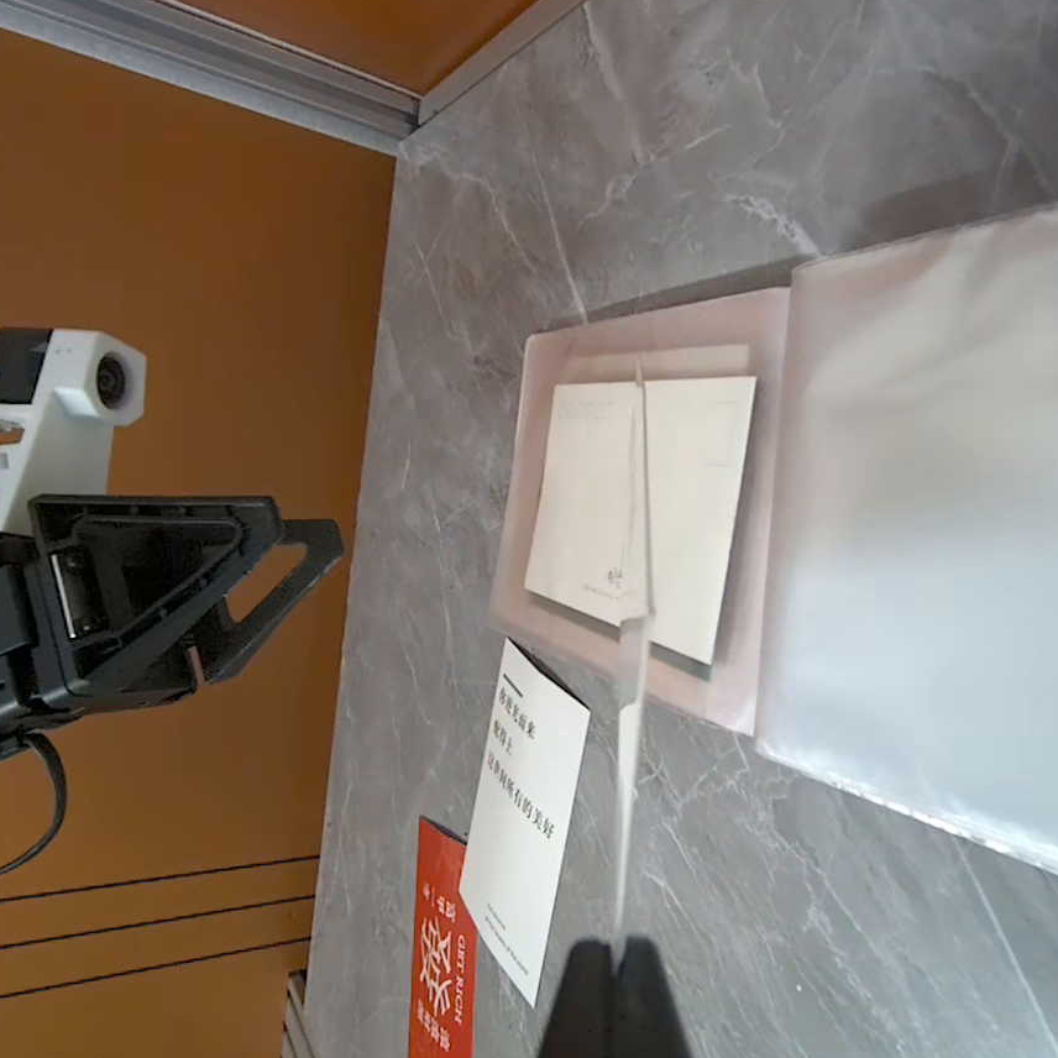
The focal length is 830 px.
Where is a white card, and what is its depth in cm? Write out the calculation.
Pixel: (534, 716)
Endpoints: (494, 957), (546, 675)
Span in the image = sqrt((546 - 494)^2 + (957 - 675)^2) = 287 px
Physical span: about 14.4 cm
Depth = focal length * physical span / span in the image = 830 * 14.4 / 287 = 41.6 cm
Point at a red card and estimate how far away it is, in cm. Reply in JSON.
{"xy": [444, 926], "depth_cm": 49.1}
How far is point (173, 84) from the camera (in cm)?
63.8
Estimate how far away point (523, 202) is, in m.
0.487
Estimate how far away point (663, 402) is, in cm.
32.6
